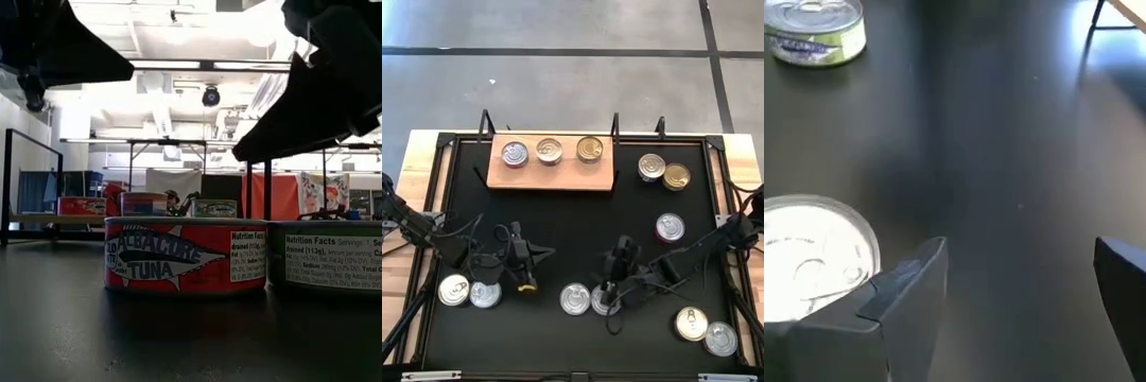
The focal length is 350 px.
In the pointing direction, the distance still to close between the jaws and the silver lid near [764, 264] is 3.4 cm.
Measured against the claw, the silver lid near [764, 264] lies left.
